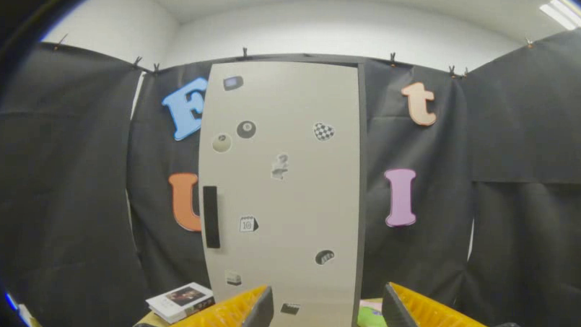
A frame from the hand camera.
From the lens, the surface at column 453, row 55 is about 41.0 inches away.
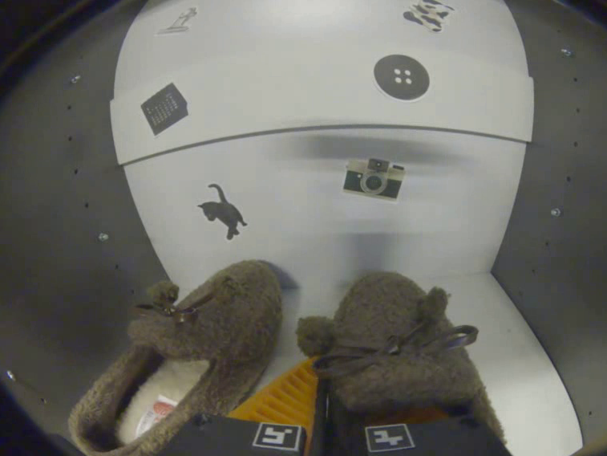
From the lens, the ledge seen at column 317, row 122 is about 6.8 inches away.
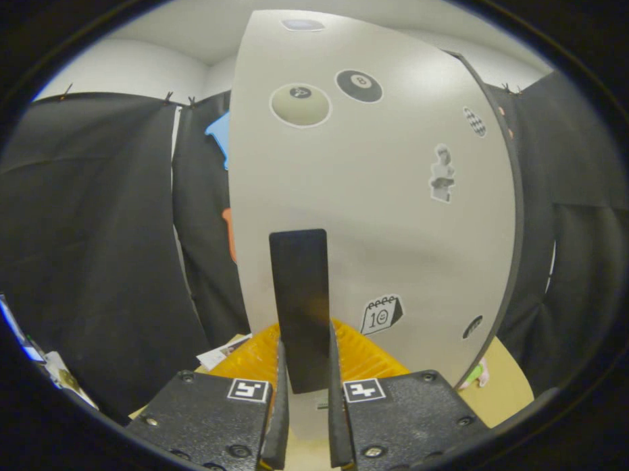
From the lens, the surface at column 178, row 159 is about 32.0 inches away.
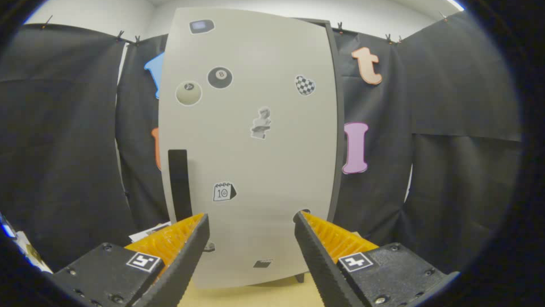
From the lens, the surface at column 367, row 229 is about 38.6 inches away.
